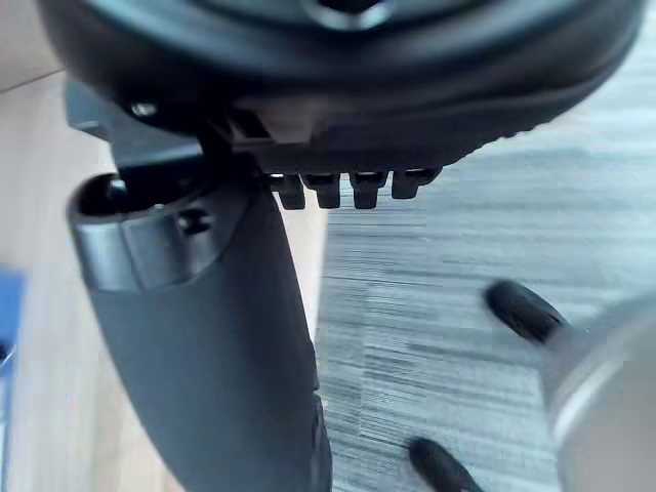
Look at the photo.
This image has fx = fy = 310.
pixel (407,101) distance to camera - 2.0in.
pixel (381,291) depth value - 25.2in.
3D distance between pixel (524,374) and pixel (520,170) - 14.2in.
